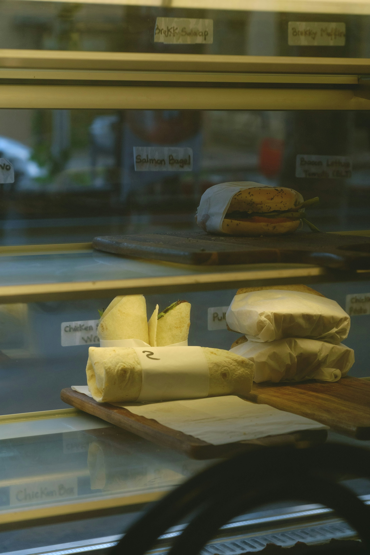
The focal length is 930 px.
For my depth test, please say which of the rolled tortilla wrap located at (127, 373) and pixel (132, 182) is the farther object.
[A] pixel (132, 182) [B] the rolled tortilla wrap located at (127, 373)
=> A
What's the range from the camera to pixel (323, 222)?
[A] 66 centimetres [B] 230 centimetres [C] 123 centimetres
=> C
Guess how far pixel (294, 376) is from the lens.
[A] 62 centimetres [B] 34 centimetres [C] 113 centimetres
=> C
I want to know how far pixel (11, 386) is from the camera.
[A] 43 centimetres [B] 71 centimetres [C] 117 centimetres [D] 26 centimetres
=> C
